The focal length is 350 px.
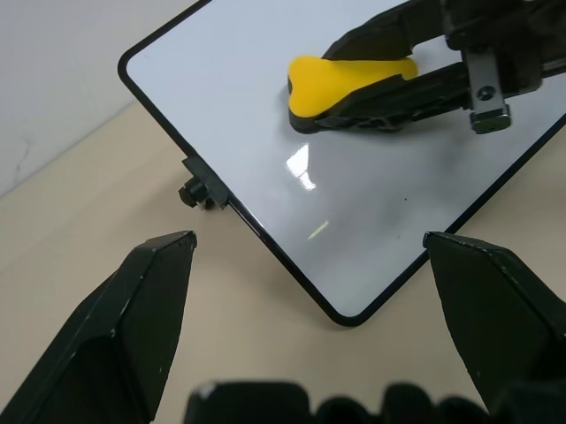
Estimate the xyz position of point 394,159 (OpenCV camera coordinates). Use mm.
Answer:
(61, -30, 190)

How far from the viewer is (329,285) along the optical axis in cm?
18.0

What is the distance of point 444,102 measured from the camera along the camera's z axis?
154 mm

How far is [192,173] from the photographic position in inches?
7.16

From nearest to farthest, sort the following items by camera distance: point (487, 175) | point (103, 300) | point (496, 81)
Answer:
point (103, 300) → point (496, 81) → point (487, 175)

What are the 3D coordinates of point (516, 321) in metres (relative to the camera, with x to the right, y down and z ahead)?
(0.045, 0.021, 0.067)

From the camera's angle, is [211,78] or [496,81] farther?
[211,78]

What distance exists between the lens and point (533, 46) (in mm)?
132

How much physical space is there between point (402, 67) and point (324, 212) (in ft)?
0.29

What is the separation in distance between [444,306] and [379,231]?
92 millimetres

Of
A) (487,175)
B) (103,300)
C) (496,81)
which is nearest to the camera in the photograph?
(103,300)

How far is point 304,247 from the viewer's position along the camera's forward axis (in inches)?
7.17

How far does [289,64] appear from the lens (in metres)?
0.20

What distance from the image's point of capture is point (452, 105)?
0.15m

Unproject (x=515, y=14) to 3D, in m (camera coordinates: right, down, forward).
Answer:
(0.084, -0.073, 0.125)

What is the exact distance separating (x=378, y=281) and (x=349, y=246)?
23mm

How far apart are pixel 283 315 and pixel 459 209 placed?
0.384 ft

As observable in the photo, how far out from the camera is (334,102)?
6.99 inches

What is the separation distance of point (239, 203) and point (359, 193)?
64 mm

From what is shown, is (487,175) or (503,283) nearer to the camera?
(503,283)

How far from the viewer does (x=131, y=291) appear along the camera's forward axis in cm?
6.5

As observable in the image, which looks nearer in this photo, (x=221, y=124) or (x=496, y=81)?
(x=496, y=81)

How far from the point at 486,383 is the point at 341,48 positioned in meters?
0.16
